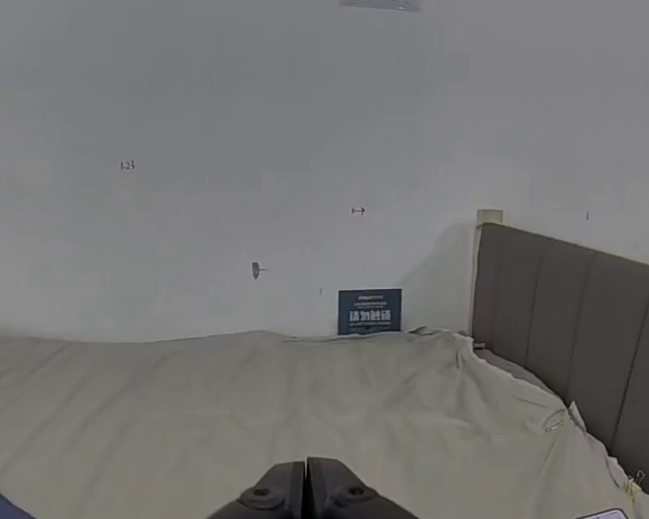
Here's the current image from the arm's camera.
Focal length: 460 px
For the log: distance between the point at (x=357, y=90) and the point at (x=365, y=332)? Answer in m. 0.66
distance camera the point at (x=357, y=90)
Answer in m. 1.16
Length of the straight line joining the point at (x=418, y=188) and the point at (x=196, y=330)? Answer in m. 0.72
What's the range from the camera to the point at (x=365, y=332)? Answer in m. 1.28
